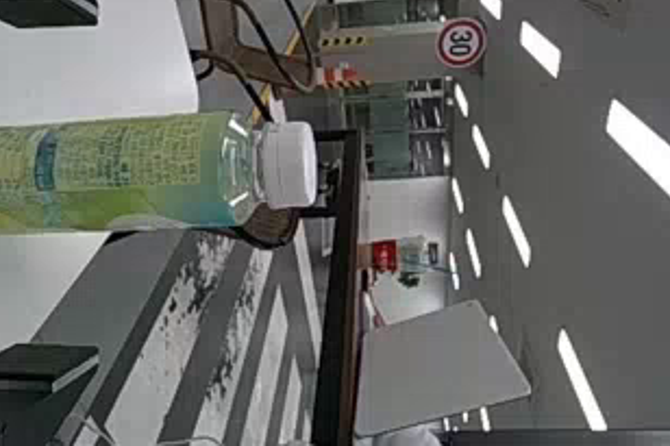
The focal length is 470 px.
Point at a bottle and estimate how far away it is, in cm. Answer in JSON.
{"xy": [179, 170], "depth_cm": 19.9}
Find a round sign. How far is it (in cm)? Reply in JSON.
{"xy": [462, 38], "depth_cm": 447.9}
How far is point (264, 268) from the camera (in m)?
3.849
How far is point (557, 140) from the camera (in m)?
4.549
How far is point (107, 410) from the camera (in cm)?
171.7
